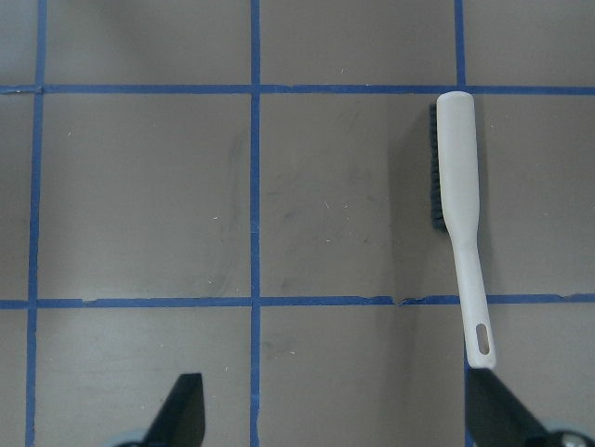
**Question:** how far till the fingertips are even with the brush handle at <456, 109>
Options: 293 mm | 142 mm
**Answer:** 293 mm

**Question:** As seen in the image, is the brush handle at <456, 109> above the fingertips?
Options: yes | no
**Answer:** yes

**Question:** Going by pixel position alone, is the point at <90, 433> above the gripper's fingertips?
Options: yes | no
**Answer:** no

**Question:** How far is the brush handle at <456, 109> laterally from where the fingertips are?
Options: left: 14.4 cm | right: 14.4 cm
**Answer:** right: 14.4 cm

